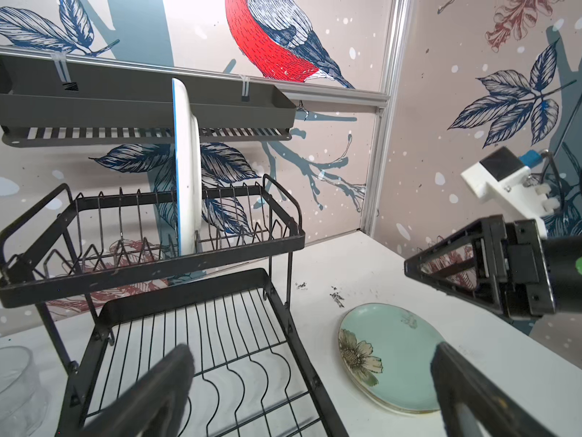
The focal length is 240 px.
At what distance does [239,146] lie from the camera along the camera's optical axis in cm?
60.9

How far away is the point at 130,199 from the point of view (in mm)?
394

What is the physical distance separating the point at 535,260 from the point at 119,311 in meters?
0.575

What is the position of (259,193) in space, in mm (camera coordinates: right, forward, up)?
(-57, 471, 44)

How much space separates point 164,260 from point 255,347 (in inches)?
10.58

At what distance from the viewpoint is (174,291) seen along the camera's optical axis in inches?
19.20

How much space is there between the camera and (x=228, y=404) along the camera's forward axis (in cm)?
36.0

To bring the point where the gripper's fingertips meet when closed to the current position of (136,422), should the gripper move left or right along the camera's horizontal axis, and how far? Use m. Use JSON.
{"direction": "left", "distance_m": 0.049}

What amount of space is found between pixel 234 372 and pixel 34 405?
241 millimetres

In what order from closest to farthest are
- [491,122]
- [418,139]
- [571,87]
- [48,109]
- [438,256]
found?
[438,256]
[48,109]
[571,87]
[491,122]
[418,139]

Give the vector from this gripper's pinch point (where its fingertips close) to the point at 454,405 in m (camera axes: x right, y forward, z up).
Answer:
(0.046, -0.019, -0.007)

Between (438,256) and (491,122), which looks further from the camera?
(491,122)

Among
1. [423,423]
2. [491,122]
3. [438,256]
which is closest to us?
[438,256]

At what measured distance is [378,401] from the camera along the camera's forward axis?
349 millimetres

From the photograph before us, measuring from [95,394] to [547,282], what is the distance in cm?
52.4

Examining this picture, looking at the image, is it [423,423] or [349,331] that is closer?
[423,423]

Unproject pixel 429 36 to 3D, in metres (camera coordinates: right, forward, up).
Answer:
(0.357, 0.594, 0.438)

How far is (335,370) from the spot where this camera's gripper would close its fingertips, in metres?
0.380

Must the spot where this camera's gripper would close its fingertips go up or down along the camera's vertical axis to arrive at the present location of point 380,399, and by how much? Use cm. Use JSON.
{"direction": "down", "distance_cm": 19.0}

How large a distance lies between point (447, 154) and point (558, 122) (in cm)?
21.2

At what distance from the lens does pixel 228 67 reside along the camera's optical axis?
0.536m

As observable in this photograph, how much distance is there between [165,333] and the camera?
0.460 meters

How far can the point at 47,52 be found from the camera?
1.227 ft

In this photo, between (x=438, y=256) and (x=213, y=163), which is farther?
(x=213, y=163)

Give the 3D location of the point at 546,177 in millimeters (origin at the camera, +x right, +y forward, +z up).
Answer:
(492, 432, 73)

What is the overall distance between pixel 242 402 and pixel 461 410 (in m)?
0.364

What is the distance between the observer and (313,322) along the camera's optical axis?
1.657 ft
